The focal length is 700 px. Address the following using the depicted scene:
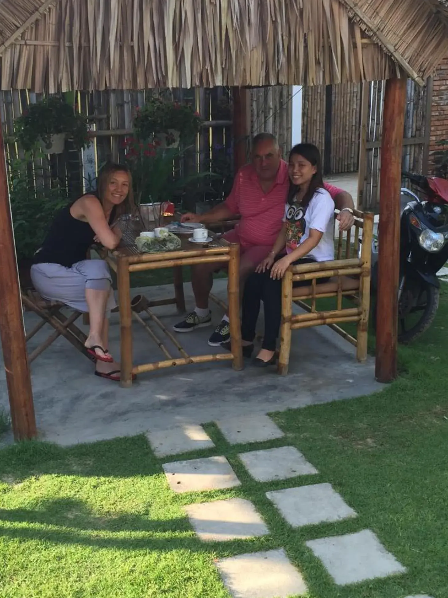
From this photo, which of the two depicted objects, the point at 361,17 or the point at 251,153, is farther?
the point at 251,153

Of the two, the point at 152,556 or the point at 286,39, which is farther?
the point at 286,39

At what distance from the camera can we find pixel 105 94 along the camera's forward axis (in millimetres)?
7437

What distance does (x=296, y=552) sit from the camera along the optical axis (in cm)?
273

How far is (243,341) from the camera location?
15.2 feet

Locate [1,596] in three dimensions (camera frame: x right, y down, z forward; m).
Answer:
(-0.79, 1.06, 2.49)

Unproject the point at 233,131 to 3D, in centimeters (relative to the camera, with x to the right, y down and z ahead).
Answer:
(9, -149, 618)

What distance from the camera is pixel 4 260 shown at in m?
3.34

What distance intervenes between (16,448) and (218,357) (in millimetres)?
1366

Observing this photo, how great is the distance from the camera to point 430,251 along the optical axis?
4.61 metres

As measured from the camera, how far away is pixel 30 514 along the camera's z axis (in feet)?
9.75

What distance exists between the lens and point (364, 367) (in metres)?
4.43

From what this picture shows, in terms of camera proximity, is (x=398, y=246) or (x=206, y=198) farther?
(x=206, y=198)

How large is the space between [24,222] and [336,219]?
8.87ft

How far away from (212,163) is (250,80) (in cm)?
477

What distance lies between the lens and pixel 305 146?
4386 millimetres

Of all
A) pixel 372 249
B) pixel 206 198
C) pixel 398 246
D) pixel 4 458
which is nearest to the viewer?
pixel 4 458

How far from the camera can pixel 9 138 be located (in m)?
6.87

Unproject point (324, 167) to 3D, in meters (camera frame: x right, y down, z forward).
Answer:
(1.68, -2.20, 11.68)

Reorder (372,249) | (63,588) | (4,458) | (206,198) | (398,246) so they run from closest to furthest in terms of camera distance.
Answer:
(63,588)
(4,458)
(398,246)
(372,249)
(206,198)

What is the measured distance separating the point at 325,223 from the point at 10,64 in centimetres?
207

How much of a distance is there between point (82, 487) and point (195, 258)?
1546mm

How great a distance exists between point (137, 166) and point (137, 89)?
12.8 feet
